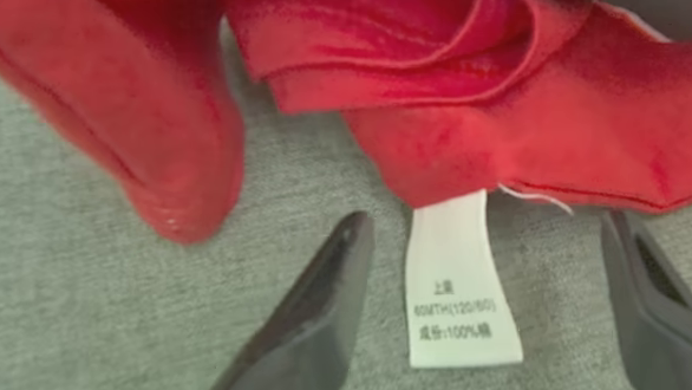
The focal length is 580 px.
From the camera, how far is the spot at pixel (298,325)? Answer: Around 8.4 centimeters.
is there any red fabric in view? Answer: yes, there is
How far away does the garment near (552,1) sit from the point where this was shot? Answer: Around 10.1 centimeters.
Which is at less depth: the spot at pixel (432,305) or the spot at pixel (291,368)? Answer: The spot at pixel (291,368).
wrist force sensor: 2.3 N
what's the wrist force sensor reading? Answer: 2.3 N
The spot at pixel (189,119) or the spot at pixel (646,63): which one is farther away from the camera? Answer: The spot at pixel (646,63).
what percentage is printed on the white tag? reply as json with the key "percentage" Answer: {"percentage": "100%"}
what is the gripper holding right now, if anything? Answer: the gripper is open and isn't holding anything.
